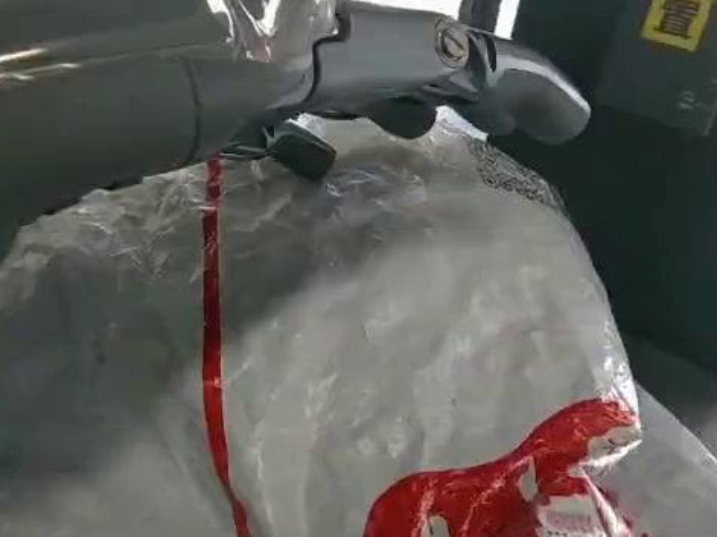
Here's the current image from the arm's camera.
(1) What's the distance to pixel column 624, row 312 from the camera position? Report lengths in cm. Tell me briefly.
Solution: Pixel column 624, row 312 has a depth from the camera of 30.9cm.
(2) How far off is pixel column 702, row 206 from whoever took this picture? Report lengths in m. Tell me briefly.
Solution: Measured from the camera, pixel column 702, row 206 is 0.271m away.
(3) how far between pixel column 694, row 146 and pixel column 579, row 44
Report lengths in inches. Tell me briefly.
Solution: The actual distance between pixel column 694, row 146 and pixel column 579, row 44 is close to 2.6in.
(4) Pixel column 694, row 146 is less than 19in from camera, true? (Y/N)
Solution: Y
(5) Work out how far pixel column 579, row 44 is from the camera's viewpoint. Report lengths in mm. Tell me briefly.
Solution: The estimated depth of pixel column 579, row 44 from the camera is 281mm.
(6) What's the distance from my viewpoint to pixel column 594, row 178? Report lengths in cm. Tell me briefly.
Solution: The range from the camera to pixel column 594, row 178 is 29.6cm.
